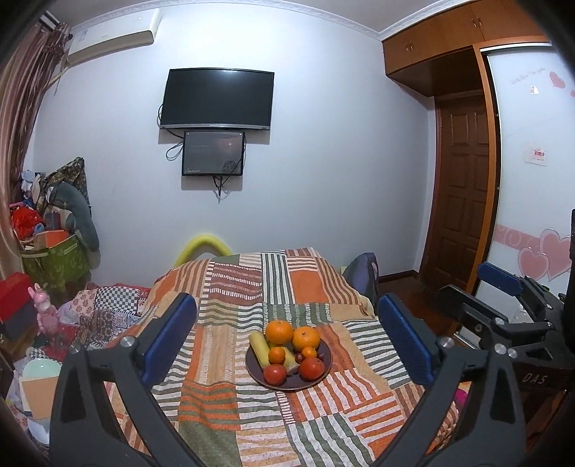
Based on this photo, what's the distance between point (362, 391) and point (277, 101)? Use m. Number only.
1.63
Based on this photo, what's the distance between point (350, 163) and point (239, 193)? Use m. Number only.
0.90
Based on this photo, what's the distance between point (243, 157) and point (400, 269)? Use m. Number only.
1.94
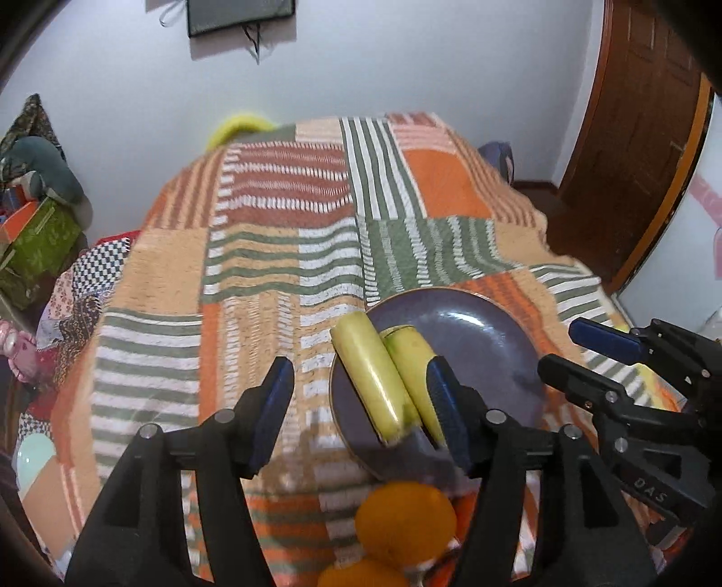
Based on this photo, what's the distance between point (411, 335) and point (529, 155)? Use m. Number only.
1.94
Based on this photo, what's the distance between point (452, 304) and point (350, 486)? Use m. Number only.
0.19
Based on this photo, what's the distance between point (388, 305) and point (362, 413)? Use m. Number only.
0.11
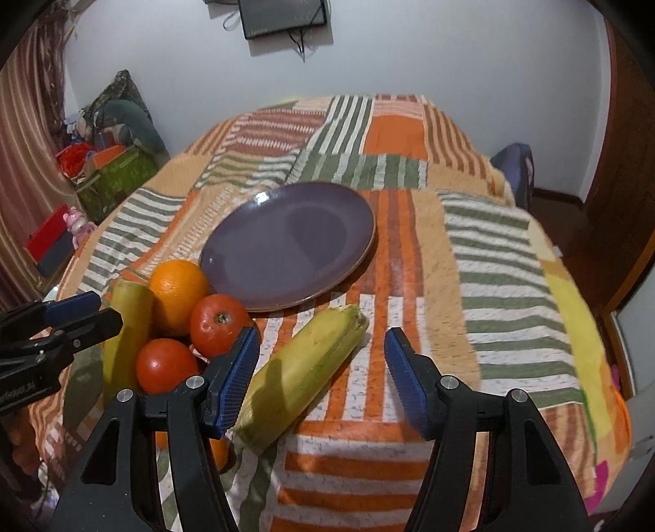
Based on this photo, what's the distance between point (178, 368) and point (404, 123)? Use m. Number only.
0.56
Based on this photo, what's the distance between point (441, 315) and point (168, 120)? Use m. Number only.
1.71
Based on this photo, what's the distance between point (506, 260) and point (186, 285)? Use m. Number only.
0.30
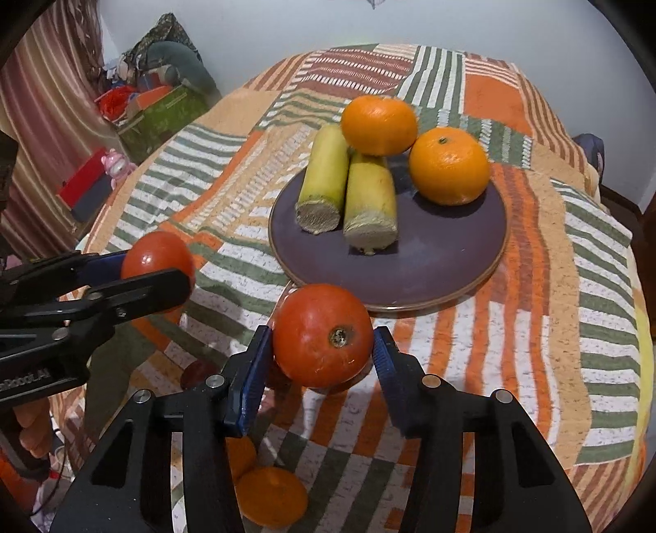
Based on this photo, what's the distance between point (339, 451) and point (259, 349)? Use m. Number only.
0.07
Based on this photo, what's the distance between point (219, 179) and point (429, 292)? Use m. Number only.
0.29
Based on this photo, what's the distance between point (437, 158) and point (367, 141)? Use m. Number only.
0.05
